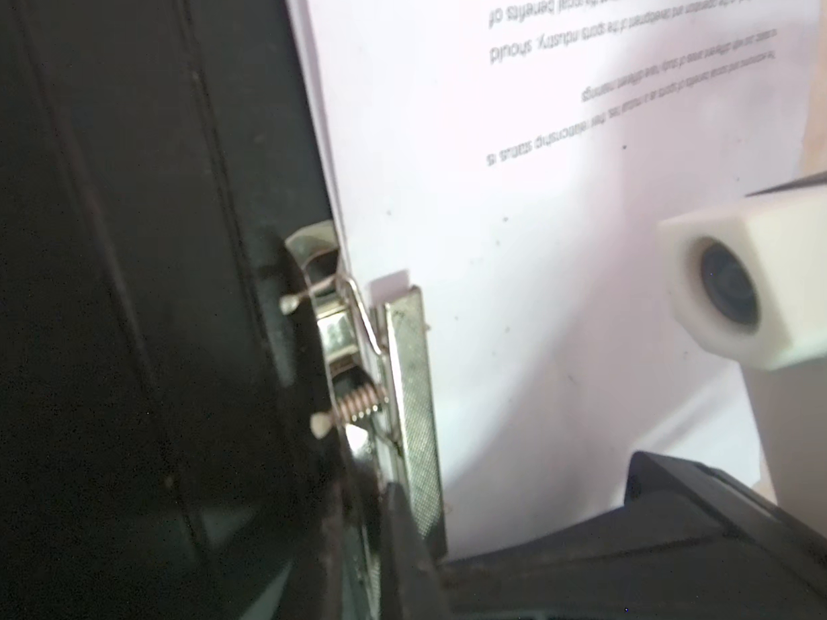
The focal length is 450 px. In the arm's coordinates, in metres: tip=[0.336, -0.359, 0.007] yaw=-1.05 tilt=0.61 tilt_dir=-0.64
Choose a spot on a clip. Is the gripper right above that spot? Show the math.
Clip: pixel (408, 393)
Spot straight below the gripper: (353, 512)
Error right in the image ≈ 0.010 m
Error up in the image ≈ 0.025 m
Image right, in the arm's axes = (cos(yaw), sin(yaw)) = (cos(-1.05), sin(-1.05)) = (0.498, -0.867)
Image up, in the arm's axes = (-sin(yaw), cos(yaw)) = (0.867, 0.498)
Move = error right × image right + error up × image up = 0.010 × (0.498, -0.867) + 0.025 × (0.867, 0.498) = (0.027, 0.004) m
Target = tip + move = (0.336, -0.359) + (0.027, 0.004) = (0.363, -0.355) m
Distance to move = √(0.027² + 0.004²) = 0.027 m
Lined up (within 0.02 m)? 0.027 ≥ 0.02, so no
